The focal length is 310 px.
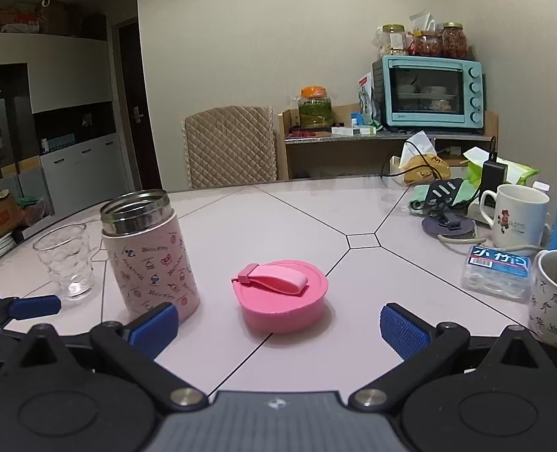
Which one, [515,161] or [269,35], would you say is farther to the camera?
[269,35]

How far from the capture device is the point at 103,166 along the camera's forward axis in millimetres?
2710

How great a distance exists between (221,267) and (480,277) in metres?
0.322

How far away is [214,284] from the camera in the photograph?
37.8 cm

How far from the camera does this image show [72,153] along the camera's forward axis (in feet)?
7.424

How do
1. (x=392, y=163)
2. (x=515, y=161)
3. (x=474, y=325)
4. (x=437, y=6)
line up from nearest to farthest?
(x=474, y=325)
(x=392, y=163)
(x=515, y=161)
(x=437, y=6)

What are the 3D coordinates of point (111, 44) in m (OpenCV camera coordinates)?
(-1.757, -1.929, 2.578)

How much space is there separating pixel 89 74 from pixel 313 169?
8.232 feet

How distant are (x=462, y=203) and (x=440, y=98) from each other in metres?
0.861

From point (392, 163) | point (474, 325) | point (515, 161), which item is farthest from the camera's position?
point (515, 161)

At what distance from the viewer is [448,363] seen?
0.225 feet

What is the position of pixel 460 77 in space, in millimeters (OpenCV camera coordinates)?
(728, -603, 1007)

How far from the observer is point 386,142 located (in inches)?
53.70

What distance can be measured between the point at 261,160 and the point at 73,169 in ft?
6.391

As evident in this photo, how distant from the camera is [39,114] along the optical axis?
6.257 feet

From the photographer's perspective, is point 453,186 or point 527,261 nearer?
point 527,261

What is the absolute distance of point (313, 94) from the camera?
126.2cm

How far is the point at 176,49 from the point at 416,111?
1.184 metres

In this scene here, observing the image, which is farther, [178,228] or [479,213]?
[479,213]

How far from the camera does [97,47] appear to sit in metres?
2.414

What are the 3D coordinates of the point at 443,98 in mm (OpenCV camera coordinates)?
(673, -527, 1084)

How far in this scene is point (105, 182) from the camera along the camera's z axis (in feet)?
8.977

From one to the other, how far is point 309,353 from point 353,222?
0.289 m
